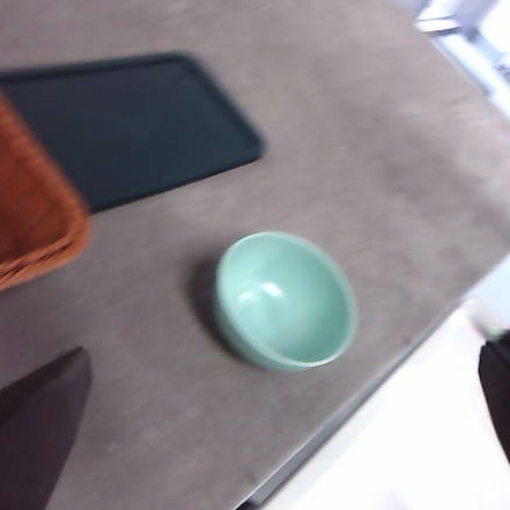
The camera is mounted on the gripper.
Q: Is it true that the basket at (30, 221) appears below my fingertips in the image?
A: No.
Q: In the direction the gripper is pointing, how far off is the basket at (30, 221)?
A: Something like 247 millimeters.
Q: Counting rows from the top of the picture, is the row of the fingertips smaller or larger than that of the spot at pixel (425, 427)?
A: The row number is smaller for the fingertips.
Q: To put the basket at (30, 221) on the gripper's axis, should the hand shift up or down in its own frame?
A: It's down in the gripper's frame.
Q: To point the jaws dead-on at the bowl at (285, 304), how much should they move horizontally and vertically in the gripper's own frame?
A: Move 3 millimeters left and 155 millimeters down.
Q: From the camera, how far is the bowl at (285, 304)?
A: Roughly 471 millimeters from the viewpoint.
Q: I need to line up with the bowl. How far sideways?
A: Around 3 millimeters left.
